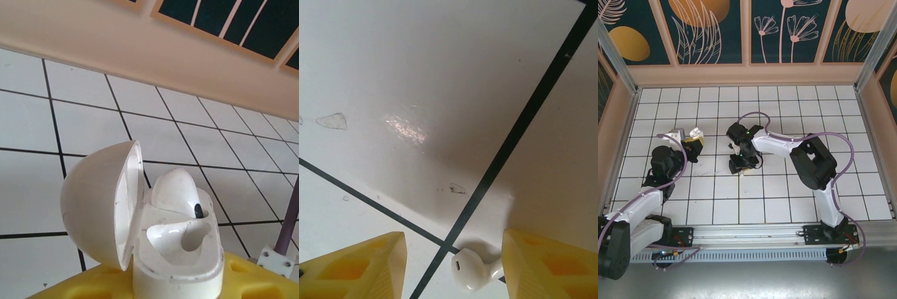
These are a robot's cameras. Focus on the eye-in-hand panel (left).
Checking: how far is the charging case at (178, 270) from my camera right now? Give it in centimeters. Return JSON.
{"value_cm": 6}
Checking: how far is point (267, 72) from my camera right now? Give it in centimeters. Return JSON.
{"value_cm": 70}
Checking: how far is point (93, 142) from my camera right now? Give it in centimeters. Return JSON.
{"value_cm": 38}
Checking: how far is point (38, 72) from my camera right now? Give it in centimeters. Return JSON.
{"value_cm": 44}
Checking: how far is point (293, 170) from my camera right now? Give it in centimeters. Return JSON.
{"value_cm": 58}
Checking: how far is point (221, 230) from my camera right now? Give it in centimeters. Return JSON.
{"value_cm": 37}
